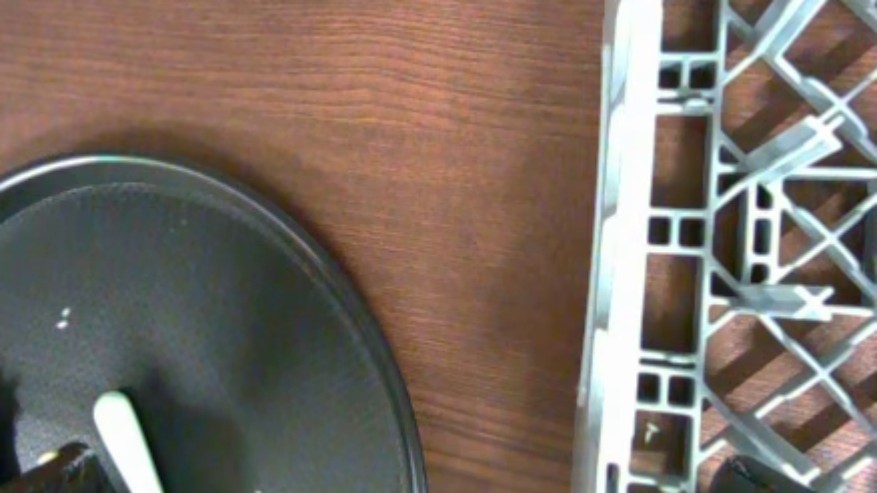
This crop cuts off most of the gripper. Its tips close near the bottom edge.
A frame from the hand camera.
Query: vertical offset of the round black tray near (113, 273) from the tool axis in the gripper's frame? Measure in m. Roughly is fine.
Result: Go 0.09 metres down.
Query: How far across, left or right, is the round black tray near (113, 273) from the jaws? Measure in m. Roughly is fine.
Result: My estimate is 0.17 metres to the left.
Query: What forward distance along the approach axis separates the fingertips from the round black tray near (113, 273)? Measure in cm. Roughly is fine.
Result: The round black tray near (113, 273): 25 centimetres.
